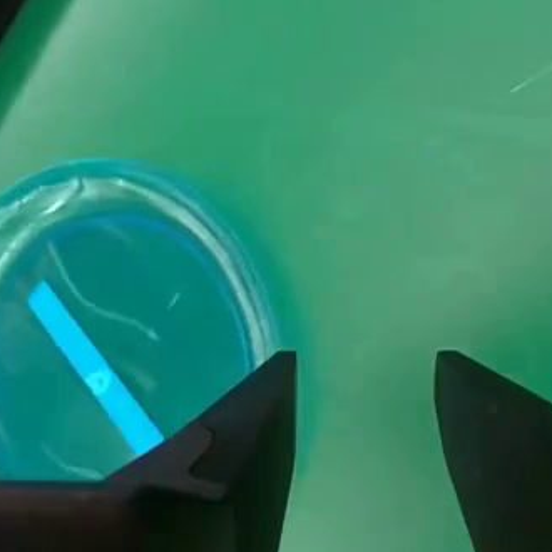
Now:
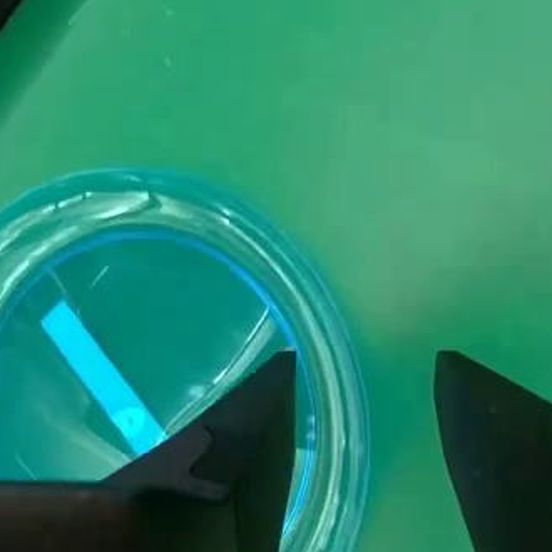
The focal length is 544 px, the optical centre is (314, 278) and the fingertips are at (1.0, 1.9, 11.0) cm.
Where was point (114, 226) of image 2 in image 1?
[86, 210]
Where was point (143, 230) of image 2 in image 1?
[111, 213]
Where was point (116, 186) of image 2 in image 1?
[89, 174]
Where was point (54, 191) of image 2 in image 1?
[38, 180]
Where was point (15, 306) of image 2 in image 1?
[5, 287]
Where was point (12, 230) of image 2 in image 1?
out of view
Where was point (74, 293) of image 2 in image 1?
[54, 273]
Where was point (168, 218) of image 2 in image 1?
[133, 203]
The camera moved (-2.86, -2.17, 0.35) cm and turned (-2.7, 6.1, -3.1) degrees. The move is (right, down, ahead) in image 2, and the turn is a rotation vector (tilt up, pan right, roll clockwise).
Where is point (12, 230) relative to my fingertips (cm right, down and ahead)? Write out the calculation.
In image 1: out of view, so can't triangulate
Estimated depth ≈ 17.4 cm
Right of the camera = (x − centre x) × depth / focal length = (12 − 314) × 17.4 / 544 = -9.7 cm
Down from the camera = (y − centre y) × depth / focal length = (230 − 278) × 17.4 / 544 = -1.5 cm
Offset = (right, down, depth) − fingertips = (-9.7, -1.5, 17.4) − (1.0, 1.9, 11.0) = (-10.7, -3.4, 6.4) cm
Between the fingers? no
